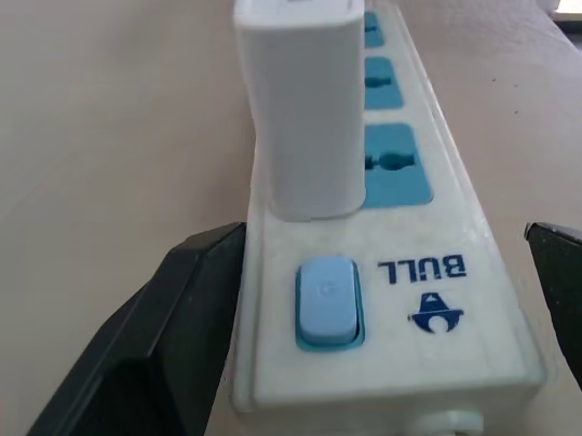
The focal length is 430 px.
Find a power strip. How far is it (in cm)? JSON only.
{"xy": [447, 360], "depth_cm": 7.7}
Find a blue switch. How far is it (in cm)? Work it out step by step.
Pixel: (327, 294)
Edge pixels: (329, 257), (329, 350)
Span in the image = 350 - 257 = 93 px
Real span ≈ 1.9 cm
Depth = focal length · real span / span in the image = 430 · 1.9 / 93 = 8.8 cm
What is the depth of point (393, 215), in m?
0.101
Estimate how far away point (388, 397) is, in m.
0.076
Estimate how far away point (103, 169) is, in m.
0.162
